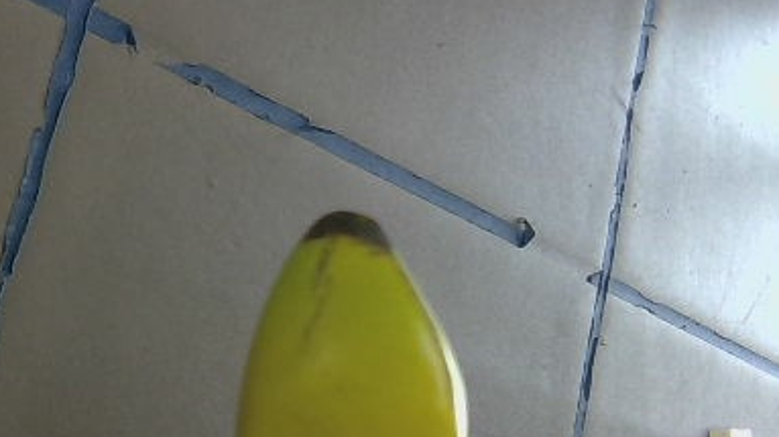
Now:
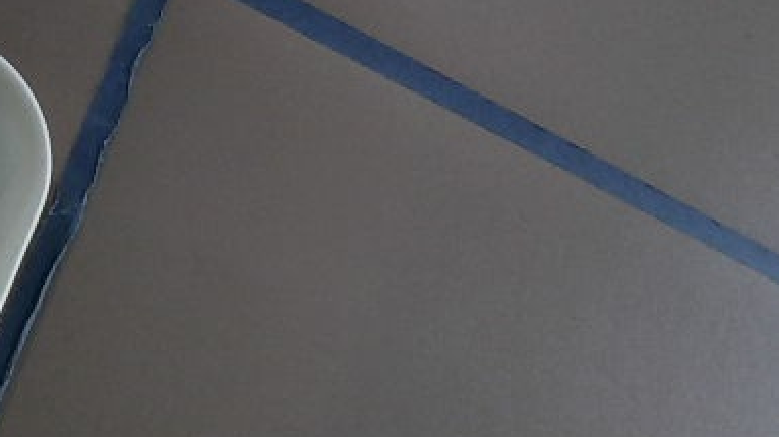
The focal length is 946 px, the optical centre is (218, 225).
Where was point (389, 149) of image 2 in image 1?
out of view
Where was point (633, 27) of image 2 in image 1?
out of view
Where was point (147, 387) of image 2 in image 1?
out of view
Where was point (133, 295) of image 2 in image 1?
out of view
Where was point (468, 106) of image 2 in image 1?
out of view
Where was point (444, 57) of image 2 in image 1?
out of view
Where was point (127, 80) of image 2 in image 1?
out of view
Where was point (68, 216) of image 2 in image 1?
out of view
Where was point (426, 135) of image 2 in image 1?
out of view
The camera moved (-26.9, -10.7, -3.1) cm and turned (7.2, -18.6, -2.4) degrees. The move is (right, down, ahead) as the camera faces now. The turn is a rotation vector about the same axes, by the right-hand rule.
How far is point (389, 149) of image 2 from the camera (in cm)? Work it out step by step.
Same point in image 1: out of view, so can't triangulate
Depth ≈ 29.6 cm
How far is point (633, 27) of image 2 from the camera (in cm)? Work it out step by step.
Same point in image 1: out of view, so can't triangulate
Depth ≈ 33.4 cm
